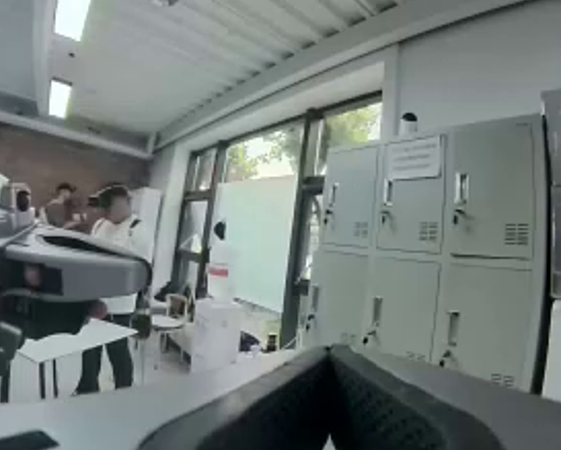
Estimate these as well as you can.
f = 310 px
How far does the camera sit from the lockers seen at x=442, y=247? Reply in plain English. The distance from the camera to the lockers seen at x=442, y=247 is 93 cm.
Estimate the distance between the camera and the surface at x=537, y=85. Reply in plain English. The scene depth at the surface at x=537, y=85 is 102 cm.
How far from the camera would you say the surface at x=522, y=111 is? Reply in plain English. The depth of the surface at x=522, y=111 is 107 cm.
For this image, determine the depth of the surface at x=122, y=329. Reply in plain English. The surface at x=122, y=329 appears at a camera distance of 183 cm.
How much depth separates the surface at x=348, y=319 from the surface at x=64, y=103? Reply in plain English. Relative to the surface at x=348, y=319, the surface at x=64, y=103 is further back by 196 cm.
